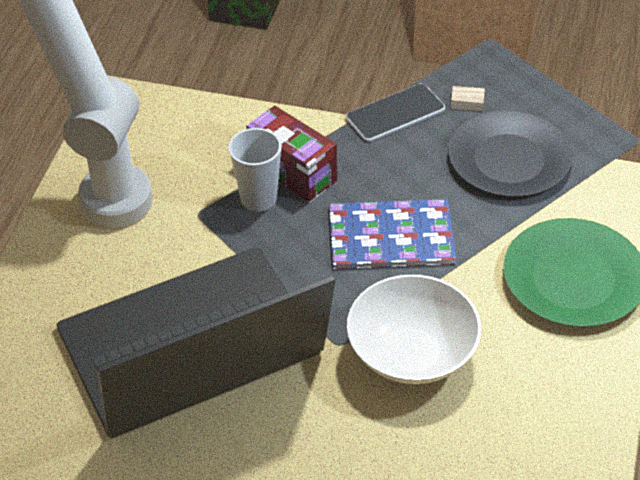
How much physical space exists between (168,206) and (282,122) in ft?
0.70

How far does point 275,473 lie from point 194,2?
2241mm

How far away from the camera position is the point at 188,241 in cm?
202.9

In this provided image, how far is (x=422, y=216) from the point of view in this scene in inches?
80.26

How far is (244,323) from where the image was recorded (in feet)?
5.56

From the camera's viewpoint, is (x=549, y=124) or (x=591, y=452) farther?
(x=549, y=124)

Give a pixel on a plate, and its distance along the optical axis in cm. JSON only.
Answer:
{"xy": [574, 271], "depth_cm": 197.3}

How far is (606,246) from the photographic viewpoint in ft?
6.54

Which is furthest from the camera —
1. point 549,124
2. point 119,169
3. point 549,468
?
point 549,124

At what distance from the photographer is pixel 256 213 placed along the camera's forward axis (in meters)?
2.06

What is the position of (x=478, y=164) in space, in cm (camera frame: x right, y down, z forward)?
(24.4, -11.6, 211.9)

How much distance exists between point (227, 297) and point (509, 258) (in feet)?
1.34

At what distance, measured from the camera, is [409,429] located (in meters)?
1.80

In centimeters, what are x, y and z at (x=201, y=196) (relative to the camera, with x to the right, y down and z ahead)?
(-18.0, -6.6, 209.1)

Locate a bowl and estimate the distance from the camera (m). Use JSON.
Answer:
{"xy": [413, 328], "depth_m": 1.908}

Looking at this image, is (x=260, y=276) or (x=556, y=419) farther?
(x=260, y=276)

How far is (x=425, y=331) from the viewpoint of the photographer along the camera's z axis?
1904mm

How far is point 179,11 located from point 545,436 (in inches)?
88.41

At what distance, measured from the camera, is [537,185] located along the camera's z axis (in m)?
2.07
